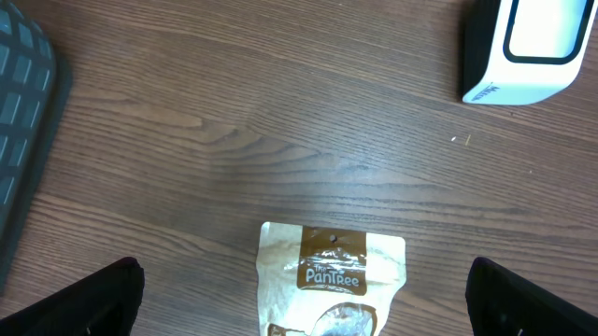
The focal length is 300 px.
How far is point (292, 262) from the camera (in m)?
0.313
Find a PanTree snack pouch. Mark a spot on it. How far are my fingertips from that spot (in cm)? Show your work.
Where the fingertips would meet: at (297, 276), depth ≈ 9.5 cm
PanTree snack pouch: at (333, 270), depth ≈ 31.2 cm
Forward = object depth − fingertip depth = 31.2 − 9.5 = 21.7 cm
Right of the fingertips ≈ 3.4 cm
Down from the fingertips ≈ 7.0 cm
Distance = √(forward² + right² + down²) = √(21.7² + 3.4² + 7.0²) = 23.1 cm
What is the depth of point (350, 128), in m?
0.337
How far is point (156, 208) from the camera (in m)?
0.325
